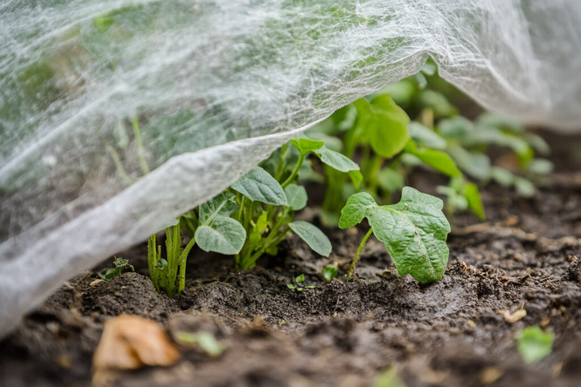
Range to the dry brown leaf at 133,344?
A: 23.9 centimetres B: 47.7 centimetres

A

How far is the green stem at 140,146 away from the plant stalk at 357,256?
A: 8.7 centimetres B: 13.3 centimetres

B

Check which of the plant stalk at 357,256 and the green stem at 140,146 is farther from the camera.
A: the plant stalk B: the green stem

A

